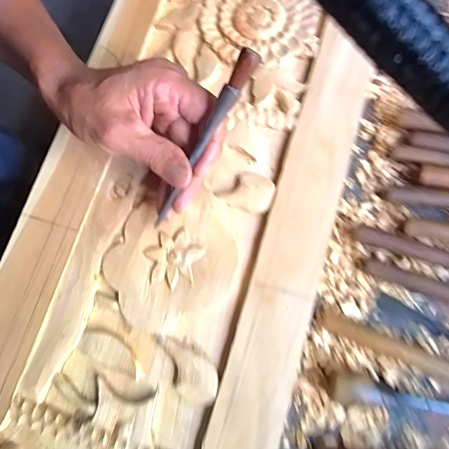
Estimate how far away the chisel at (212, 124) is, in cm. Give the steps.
Opposite edges: (248, 48), (158, 224)
Physical size ~ 13.9 cm
Size in the image = sqrt((248 - 158)**2 + (224 - 48)**2) = 198 px
Focal length ~ 390 px
Depth = focal length * physical size / size in the image = 390 * 13.9 / 198 = 27.4 cm
